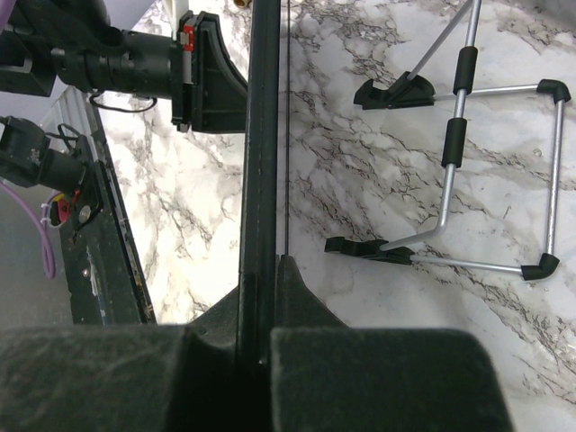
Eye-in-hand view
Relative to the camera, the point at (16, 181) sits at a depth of 53 cm.
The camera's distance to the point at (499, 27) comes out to 31 cm.
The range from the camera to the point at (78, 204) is 59 cm.
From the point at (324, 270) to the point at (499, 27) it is 27 cm.
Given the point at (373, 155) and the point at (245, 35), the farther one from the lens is the point at (245, 35).
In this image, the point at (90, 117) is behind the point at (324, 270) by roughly 35 cm.
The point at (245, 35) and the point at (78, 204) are 39 cm apart.
